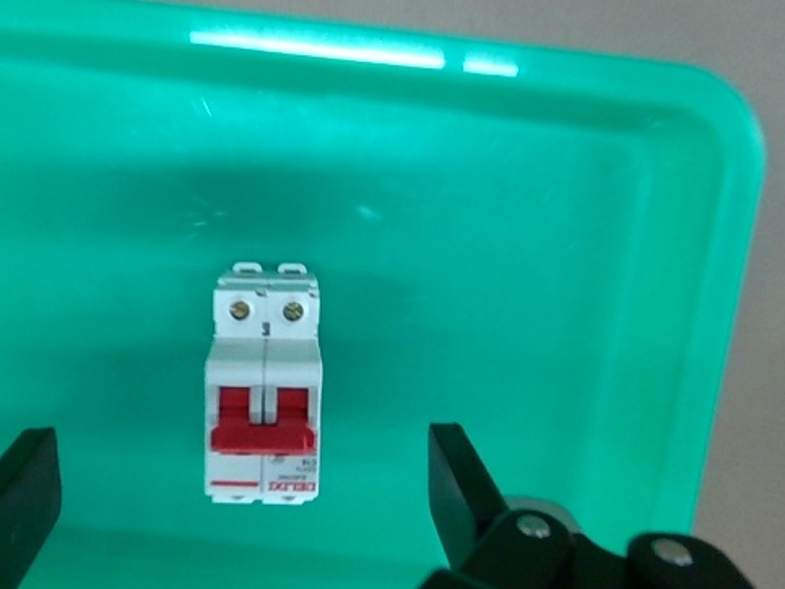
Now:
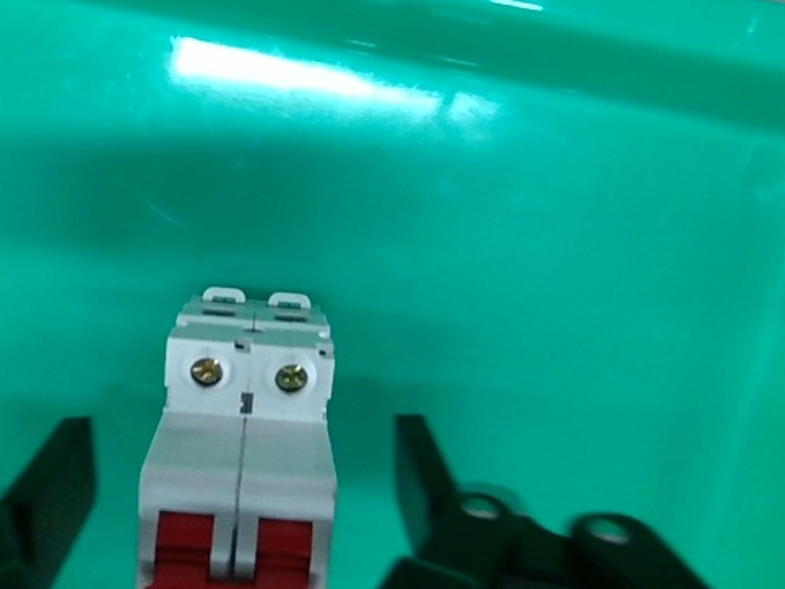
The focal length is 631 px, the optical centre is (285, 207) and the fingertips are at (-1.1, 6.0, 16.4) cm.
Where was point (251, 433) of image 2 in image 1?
[270, 344]
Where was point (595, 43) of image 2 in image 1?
[484, 85]
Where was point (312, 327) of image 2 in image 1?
[306, 281]
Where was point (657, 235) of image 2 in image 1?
[545, 209]
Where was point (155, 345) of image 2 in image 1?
[201, 305]
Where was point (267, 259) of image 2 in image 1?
[274, 241]
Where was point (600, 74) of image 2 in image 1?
[492, 103]
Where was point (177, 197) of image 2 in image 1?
[211, 203]
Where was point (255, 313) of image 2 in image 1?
[269, 275]
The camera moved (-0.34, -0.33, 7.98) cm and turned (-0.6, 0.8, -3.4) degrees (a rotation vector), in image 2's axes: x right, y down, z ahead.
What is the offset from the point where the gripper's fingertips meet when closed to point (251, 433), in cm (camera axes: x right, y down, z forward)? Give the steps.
Same point in image 1: (270, 344)
Lens distortion: small
Corrected for the turn = (270, 344) rotated by (0.6, -0.8, 3.4) degrees = (253, 336)
Disparity in y = 336 − 433 = -97 px
Pixels from centre = 336 − 207 = 129 px
Depth = (focal length × move down − pixels from centre × move ahead) / disparity = (631 × (-0.33) − 129 × 7.98) / (-97) = (-208.23 − 1029.42) / (-97) = -1237.65 / (-97) = 12.8 cm
Right of the camera = (x − centre x) × depth / focal length = (251 − 285) × 12.8 / 631 = -0.7 cm
Down from the camera = (y − centre y) × depth / focal length = (433 − 207) × 12.8 / 631 = 4.6 cm
From the fingertips = (right, down, depth) − fingertips = (-0.7, 4.6, 12.8) − (-1.1, 6.0, 16.4) = (0.4, -1.4, -3.6) cm
Between the fingers? maybe
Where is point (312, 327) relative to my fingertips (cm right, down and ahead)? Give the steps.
Same point in image 1: (306, 281)
Lens distortion: small
Corrected for the turn = (306, 281) rotated by (0.6, -0.8, 3.4) degrees = (293, 275)
Disparity in y = 275 − 327 = -52 px
Pixels from centre = 275 − 207 = 68 px
Depth = (focal length × move down − pixels from centre × move ahead) / disparity = (631 × (-0.33) − 68 × 7.98) / (-52) = (-208.23 − 542.64) / (-52) = -750.87 / (-52) = 14.4 cm
Right of the camera = (x − centre x) × depth / focal length = (312 − 285) × 14.4 / 631 = 0.6 cm
Down from the camera = (y − centre y) × depth / focal length = (327 − 207) × 14.4 / 631 = 2.7 cm
From the fingertips = (right, down, depth) − fingertips = (0.6, 2.7, 14.4) − (-1.1, 6.0, 16.4) = (1.7, -3.3, -2.0) cm
Between the fingers? no
